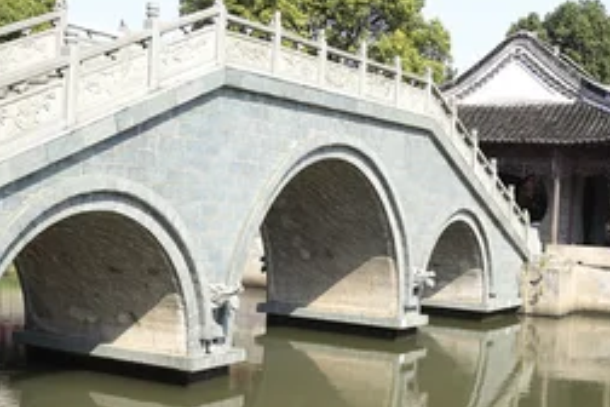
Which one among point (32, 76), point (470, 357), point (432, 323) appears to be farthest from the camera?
point (432, 323)

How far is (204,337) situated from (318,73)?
3882mm

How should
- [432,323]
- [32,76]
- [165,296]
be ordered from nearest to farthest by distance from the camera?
[32,76] < [165,296] < [432,323]

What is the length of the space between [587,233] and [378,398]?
13017 mm

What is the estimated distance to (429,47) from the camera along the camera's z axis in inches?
1185

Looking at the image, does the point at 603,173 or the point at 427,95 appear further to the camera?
the point at 603,173

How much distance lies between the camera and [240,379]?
12.8 meters

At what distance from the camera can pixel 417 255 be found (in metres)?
16.3

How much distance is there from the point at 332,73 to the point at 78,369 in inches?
202

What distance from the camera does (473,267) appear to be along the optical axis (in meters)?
19.1

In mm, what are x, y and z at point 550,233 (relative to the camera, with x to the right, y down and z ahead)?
(5320, 656, 21586)

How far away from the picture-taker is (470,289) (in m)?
19.2

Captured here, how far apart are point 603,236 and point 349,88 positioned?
12661 millimetres

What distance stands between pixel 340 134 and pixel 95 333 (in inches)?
168

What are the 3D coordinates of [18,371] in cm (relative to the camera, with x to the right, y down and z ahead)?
(-352, 207, 1231)

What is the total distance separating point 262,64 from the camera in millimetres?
12177

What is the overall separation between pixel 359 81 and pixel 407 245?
312 centimetres

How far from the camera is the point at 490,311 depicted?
18997 mm

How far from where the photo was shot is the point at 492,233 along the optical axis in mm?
18890

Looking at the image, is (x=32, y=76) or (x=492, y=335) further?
(x=492, y=335)

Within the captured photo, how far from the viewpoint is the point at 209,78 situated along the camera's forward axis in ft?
36.2

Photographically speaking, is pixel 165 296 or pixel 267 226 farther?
pixel 267 226

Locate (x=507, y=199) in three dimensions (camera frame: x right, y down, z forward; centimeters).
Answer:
(397, -7, 1958)
